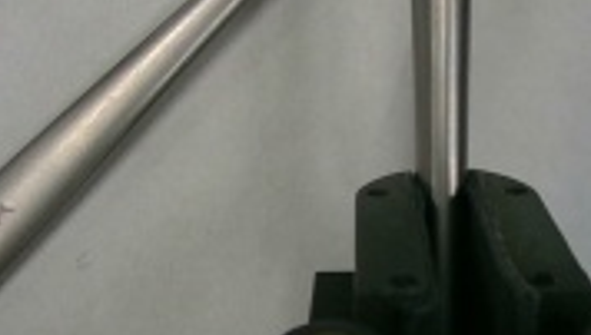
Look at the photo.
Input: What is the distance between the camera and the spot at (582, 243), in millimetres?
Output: 138 mm.
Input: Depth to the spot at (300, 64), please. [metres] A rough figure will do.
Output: Somewhere near 0.13 m.
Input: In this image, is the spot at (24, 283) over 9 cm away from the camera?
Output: yep
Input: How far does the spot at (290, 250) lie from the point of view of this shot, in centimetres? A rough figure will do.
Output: Maybe 13 cm.
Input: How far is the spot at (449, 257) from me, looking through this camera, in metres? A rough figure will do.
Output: 0.09 m or so.
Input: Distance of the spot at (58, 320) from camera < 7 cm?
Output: nope
